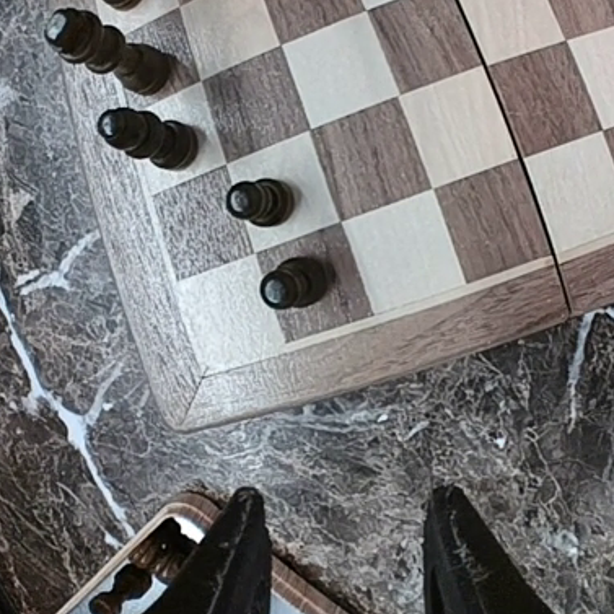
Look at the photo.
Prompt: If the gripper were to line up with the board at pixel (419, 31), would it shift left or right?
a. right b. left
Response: a

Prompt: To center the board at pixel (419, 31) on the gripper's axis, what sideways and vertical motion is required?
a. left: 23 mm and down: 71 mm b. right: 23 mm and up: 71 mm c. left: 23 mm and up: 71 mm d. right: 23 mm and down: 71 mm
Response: b

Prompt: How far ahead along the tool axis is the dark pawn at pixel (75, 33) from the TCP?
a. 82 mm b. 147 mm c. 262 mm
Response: a

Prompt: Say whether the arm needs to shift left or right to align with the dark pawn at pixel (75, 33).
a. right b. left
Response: b

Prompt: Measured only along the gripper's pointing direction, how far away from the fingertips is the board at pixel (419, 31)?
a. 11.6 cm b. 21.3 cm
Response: a

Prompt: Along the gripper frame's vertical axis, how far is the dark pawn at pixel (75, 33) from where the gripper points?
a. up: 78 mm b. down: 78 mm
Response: a

